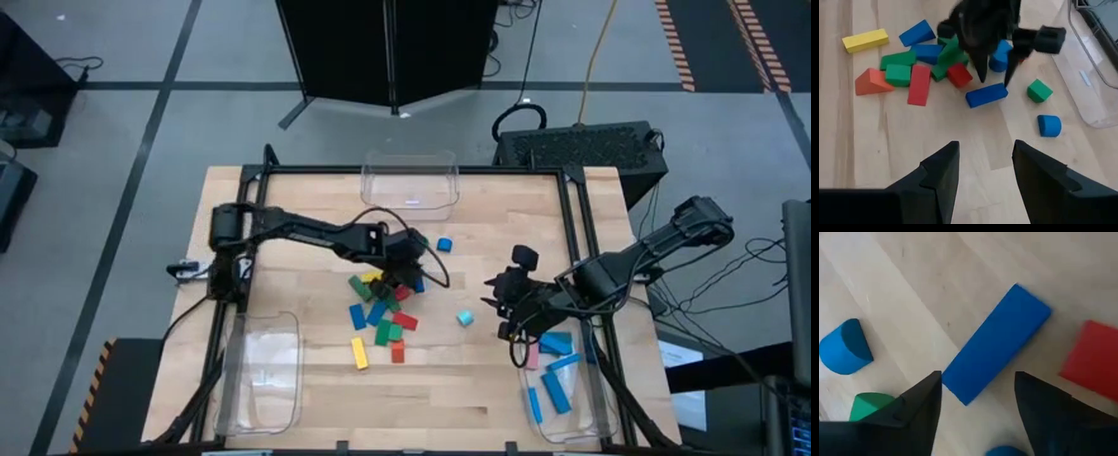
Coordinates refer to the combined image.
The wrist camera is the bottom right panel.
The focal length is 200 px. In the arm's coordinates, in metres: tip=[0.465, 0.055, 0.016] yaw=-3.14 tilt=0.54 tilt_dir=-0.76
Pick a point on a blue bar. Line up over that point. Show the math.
Blue bar: at (998, 344)
Going straight down, the gripper lands at: (982, 380)
Error right in the image ≈ 0.009 m
Error up in the image ≈ 0.020 m
Image right, in the arm's axes = (cos(yaw), sin(yaw)) = (cos(-3.14), sin(-3.14)) = (-1.000, -0.002)
Image up, in the arm's axes = (-sin(yaw), cos(yaw)) = (0.002, -1.000)
Move = error right × image right + error up × image up = 0.009 × (-1.000, -0.002) + 0.020 × (0.002, -1.000) = (-0.009, -0.020) m
New position = tip + move = (0.465, 0.055) + (-0.009, -0.020) = (0.456, 0.035) m
Length of the move = √((-0.009)² + (-0.020)²) = 0.022 m
Lined up to begin with (within 0.02 m)? 0.022 ≥ 0.02, so no
